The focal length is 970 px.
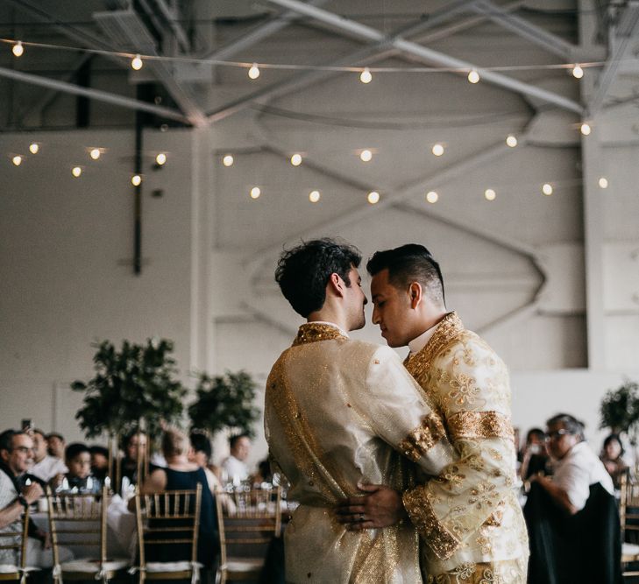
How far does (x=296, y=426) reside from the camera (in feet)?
7.72

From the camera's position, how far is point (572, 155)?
14469 millimetres

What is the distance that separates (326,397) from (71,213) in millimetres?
13506

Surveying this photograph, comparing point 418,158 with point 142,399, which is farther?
point 418,158

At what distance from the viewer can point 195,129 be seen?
1505cm

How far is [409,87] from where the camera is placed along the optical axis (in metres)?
14.8

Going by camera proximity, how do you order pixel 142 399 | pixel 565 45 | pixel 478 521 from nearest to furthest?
pixel 478 521, pixel 142 399, pixel 565 45

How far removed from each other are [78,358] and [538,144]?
7.71 meters

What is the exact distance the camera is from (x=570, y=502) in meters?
5.20

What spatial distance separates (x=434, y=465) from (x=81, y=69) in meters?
13.9

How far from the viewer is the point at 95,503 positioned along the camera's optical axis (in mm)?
6445

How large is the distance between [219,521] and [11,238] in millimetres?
10088

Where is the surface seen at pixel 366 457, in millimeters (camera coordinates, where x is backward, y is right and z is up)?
(-2268, 110, -387)

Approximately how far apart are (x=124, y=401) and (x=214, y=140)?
7.15m

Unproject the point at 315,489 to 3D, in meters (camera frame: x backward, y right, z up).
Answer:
(-2.33, -0.01, -0.48)

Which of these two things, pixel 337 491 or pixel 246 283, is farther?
pixel 246 283

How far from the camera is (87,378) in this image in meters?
14.8

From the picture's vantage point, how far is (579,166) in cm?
1434

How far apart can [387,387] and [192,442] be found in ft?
25.6

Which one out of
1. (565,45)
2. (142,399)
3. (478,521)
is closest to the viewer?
(478,521)

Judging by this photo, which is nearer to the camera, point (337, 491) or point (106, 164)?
point (337, 491)

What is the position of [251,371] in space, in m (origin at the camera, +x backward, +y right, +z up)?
(-14.80, -1.04, -1.22)

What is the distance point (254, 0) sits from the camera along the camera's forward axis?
12.4 m
